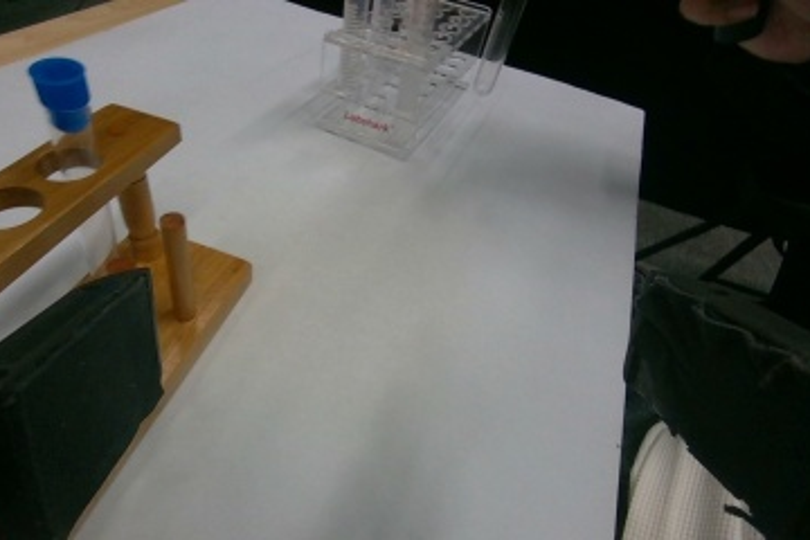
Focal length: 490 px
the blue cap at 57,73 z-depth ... 157mm
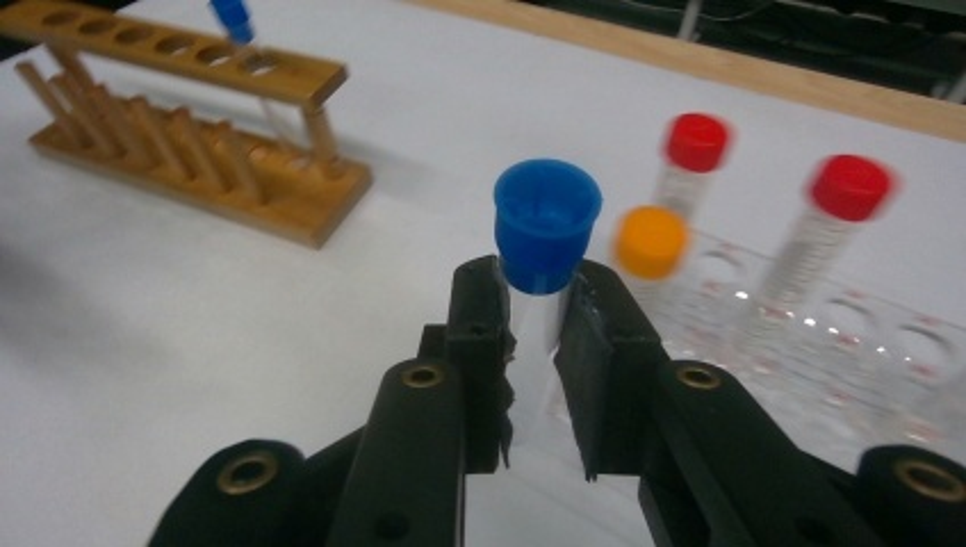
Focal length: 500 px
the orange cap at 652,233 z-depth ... 142mm
